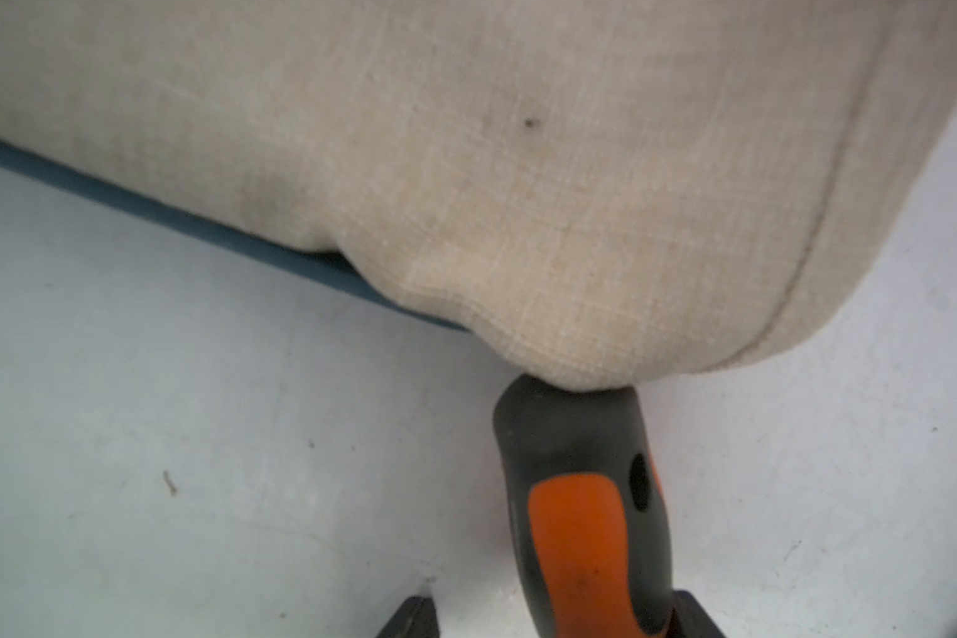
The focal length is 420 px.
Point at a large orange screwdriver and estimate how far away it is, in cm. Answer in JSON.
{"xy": [585, 500], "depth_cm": 6.5}
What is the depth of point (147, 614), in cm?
8.5
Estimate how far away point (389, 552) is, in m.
0.092
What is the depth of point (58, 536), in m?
0.078
